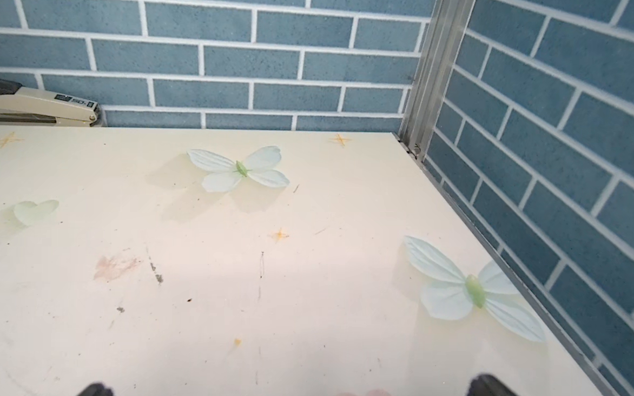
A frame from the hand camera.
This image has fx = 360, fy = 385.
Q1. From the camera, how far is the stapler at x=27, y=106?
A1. about 38.2cm

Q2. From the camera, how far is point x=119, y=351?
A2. about 21.2cm

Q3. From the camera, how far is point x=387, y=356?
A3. about 24.7cm

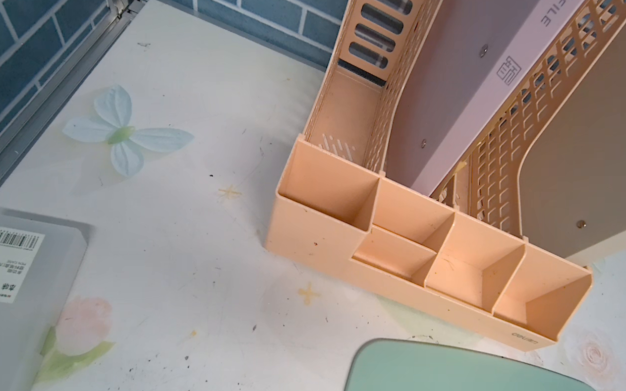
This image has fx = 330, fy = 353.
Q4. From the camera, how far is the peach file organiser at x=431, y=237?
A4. about 33.0cm

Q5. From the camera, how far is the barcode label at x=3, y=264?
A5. about 27.0cm

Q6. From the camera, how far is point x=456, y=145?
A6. about 27.9cm

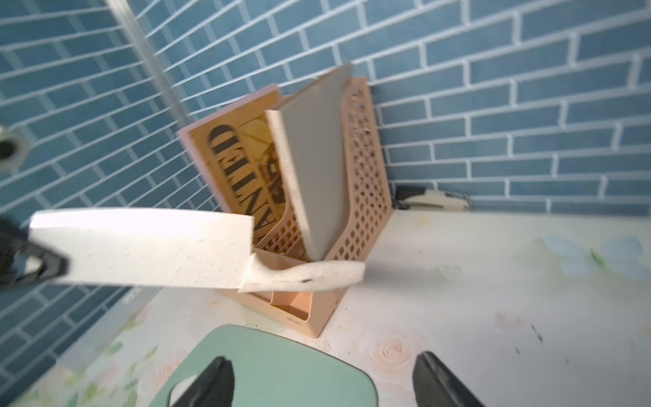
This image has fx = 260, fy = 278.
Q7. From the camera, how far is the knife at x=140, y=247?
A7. about 24.0cm

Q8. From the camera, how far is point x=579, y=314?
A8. about 33.2cm

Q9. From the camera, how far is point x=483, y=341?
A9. about 33.7cm

